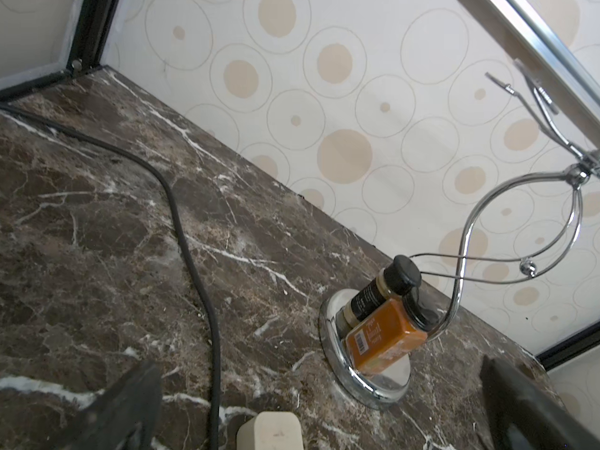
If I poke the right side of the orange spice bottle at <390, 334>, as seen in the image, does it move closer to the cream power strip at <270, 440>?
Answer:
Yes
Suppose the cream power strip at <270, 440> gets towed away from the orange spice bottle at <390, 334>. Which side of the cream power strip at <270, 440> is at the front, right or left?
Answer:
Left
